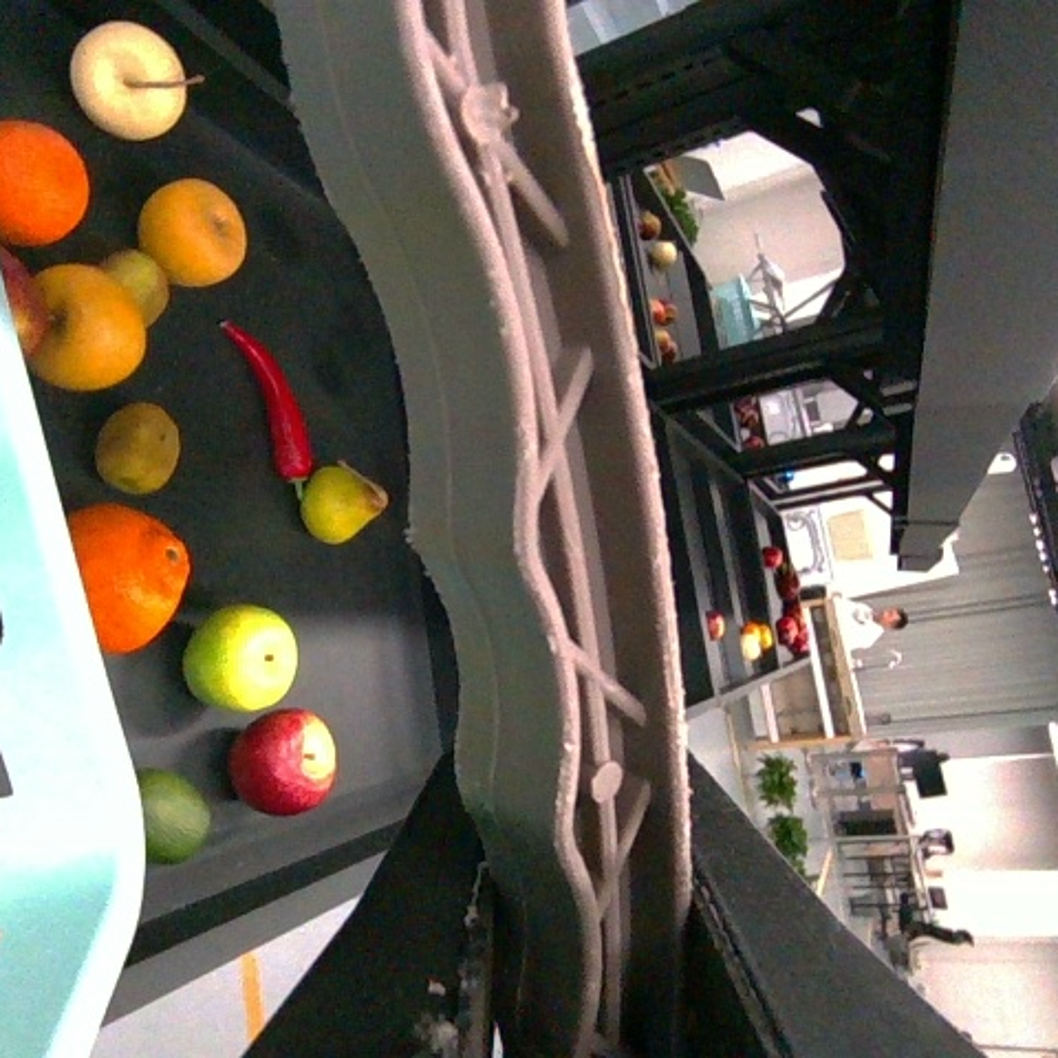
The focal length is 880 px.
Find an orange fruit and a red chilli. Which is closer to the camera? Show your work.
Orange fruit: pixel (135, 563), depth ≈ 52.8 cm
Red chilli: pixel (292, 452), depth ≈ 77.5 cm
Comparison: 52.8 < 77.5
Closer: orange fruit
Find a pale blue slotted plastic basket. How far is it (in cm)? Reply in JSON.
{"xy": [31, 858], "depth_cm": 23.8}
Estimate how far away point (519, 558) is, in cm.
6.3
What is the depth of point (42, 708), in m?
0.230
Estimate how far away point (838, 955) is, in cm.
6.2
